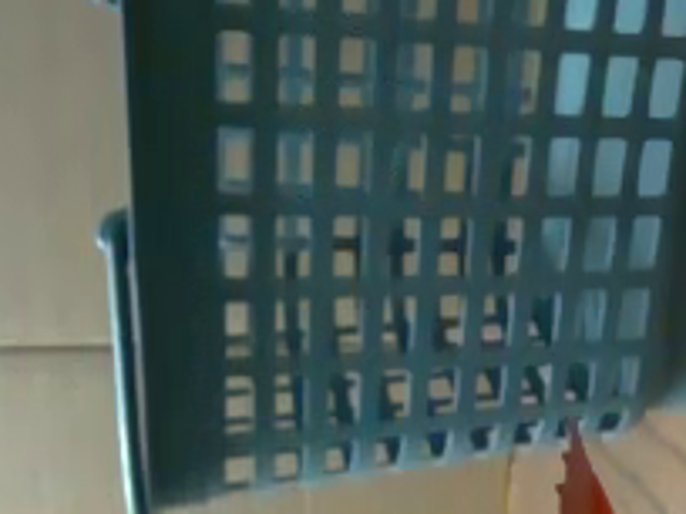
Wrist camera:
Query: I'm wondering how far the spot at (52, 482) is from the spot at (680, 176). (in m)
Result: ~0.647 metres
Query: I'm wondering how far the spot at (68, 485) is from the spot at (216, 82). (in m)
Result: ~0.605 metres
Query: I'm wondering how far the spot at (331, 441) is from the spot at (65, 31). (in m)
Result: ~0.479 metres
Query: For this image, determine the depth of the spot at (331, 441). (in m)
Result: ~0.508 metres
